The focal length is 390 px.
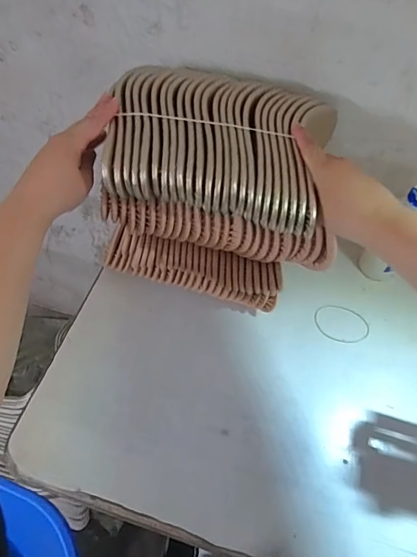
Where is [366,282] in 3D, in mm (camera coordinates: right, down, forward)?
(261, 6, 653)

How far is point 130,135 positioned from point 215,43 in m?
0.195

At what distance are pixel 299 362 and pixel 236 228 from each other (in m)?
0.241

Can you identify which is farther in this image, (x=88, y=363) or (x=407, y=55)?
(x=88, y=363)

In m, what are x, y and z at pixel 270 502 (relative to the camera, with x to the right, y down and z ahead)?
(0.074, 0.268, 0.474)

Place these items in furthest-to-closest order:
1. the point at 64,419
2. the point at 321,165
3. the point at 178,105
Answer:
the point at 64,419, the point at 178,105, the point at 321,165

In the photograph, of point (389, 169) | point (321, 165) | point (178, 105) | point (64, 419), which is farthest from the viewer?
point (389, 169)

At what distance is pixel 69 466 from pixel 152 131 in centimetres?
41.4

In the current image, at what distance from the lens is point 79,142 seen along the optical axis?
16.53 inches

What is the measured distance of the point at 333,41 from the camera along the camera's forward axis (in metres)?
0.475

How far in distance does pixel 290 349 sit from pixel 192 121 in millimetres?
348

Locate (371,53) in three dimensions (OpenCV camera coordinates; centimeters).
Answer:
(19.7, -27.2, 47.5)

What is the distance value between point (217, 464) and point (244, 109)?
1.437 feet

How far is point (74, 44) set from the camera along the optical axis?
22.49 inches

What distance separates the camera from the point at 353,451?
1.682ft

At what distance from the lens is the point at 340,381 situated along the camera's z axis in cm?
57.9

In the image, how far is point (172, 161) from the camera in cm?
41.7

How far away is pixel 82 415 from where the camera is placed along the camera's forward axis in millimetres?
520

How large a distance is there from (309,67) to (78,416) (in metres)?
0.542

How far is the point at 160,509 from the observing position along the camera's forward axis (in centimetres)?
47.5

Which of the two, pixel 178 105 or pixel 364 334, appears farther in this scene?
pixel 364 334

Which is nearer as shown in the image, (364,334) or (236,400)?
(236,400)

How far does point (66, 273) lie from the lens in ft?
3.674
